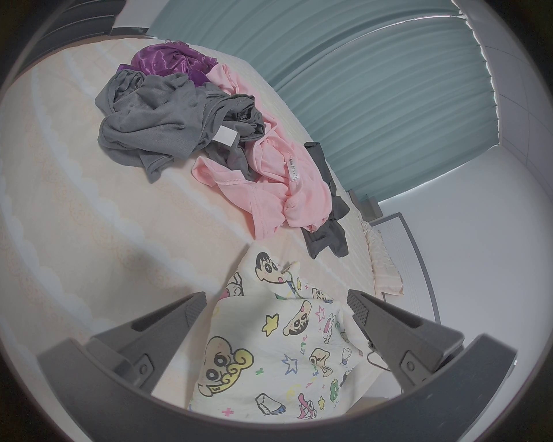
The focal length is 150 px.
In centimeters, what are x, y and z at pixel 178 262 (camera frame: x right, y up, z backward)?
(-8.8, -3.8, -11.8)

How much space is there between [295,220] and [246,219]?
0.09m

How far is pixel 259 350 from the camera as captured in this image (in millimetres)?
96

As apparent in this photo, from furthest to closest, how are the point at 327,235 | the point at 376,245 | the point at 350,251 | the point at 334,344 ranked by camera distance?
the point at 376,245
the point at 350,251
the point at 327,235
the point at 334,344

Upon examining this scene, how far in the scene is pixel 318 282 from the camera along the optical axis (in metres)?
0.30

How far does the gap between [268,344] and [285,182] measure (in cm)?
21.7

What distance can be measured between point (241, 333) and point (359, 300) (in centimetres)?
9.0

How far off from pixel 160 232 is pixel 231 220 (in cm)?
8.5

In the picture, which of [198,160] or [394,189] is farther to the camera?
[394,189]

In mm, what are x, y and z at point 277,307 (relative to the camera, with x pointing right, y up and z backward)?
(1, -82, -131)

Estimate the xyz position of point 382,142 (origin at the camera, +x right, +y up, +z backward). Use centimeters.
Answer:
(105.6, 78.5, -117.8)

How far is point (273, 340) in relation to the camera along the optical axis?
0.366 ft

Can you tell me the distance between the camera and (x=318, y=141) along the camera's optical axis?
131.9 centimetres

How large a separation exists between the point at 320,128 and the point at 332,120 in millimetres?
128

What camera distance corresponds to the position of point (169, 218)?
0.13 metres

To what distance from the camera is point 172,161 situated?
0.14 m

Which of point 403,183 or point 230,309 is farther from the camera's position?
point 403,183

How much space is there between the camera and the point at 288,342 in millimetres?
124

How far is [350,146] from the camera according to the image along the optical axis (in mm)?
1297

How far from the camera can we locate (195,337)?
0.10 metres

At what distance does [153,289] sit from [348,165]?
68.35 inches

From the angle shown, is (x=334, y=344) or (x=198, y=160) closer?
(x=198, y=160)

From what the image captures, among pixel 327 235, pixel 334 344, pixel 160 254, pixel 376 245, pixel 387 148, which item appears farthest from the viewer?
pixel 387 148
